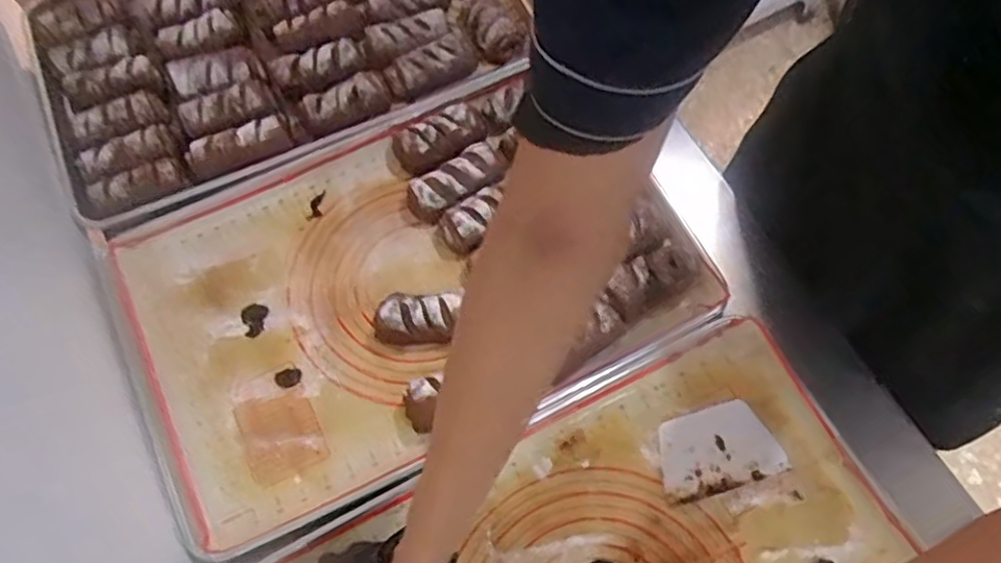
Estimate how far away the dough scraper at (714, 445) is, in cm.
70.7
